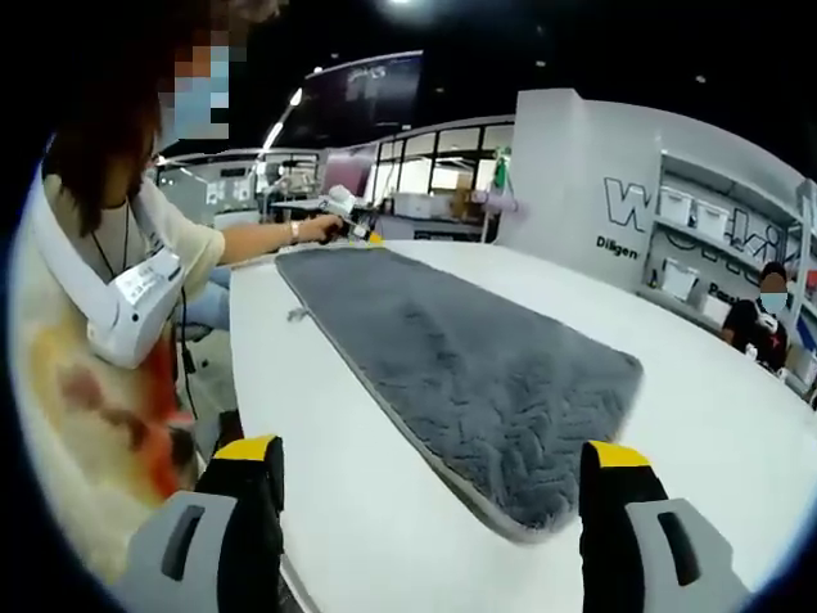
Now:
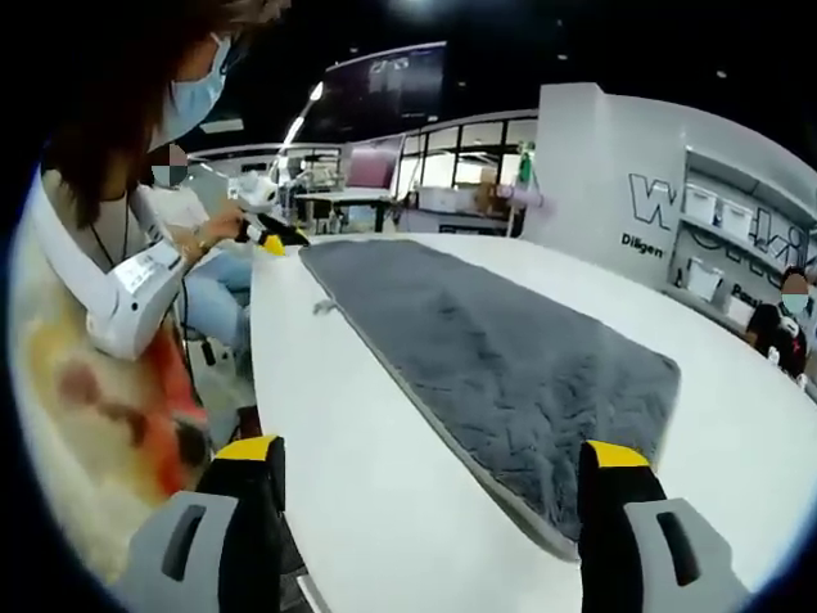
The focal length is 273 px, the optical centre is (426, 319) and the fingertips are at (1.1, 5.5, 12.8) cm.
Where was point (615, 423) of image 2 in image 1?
[569, 418]
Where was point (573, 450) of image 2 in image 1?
[522, 441]
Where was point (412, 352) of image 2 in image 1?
[378, 355]
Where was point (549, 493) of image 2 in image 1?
[497, 478]
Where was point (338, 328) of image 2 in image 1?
[310, 334]
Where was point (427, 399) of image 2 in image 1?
[387, 396]
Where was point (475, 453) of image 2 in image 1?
[429, 442]
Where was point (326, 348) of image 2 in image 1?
[300, 354]
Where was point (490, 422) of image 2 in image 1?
[443, 415]
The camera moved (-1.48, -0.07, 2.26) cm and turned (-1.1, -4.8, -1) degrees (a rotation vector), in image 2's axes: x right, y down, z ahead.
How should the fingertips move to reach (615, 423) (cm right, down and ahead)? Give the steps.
Match in image 1: (569, 418)
Lens distortion: too large to triangulate
Depth by eye ~ 16.2 cm
Right of the camera ~ 14.7 cm
Down from the camera ~ 8.1 cm
From the fingertips = (right, down, depth) - fingertips = (14.7, 8.1, 16.2) - (1.1, 5.5, 12.8) = (13.6, 2.6, 3.4) cm
Between the fingers? no
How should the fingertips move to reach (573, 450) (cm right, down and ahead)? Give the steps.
Match in image 1: (522, 441)
Lens distortion: too large to triangulate
Depth by eye ~ 14.2 cm
Right of the camera ~ 9.5 cm
Down from the camera ~ 8.4 cm
From the fingertips = (right, down, depth) - fingertips = (9.5, 8.4, 14.2) - (1.1, 5.5, 12.8) = (8.4, 2.9, 1.4) cm
Between the fingers? no
